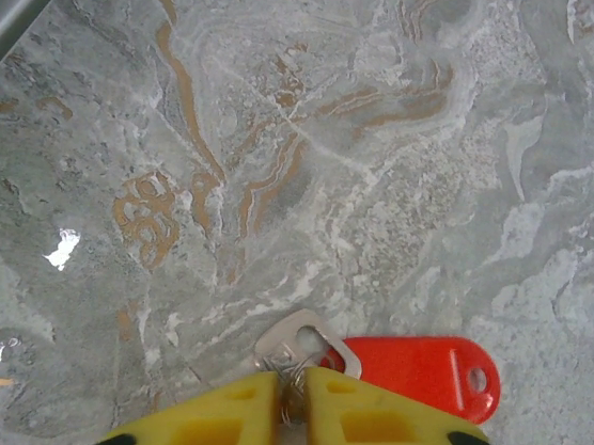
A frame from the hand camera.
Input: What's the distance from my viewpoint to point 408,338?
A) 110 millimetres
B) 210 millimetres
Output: A
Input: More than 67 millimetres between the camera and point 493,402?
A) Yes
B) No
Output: A
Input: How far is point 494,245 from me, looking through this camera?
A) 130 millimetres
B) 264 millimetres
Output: A
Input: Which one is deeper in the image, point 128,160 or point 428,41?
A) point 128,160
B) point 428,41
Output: B
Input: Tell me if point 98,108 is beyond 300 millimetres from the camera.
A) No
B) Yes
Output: A
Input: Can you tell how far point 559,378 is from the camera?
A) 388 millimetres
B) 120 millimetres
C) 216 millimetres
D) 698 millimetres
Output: B
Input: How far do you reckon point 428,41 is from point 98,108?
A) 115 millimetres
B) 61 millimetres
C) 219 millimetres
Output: A
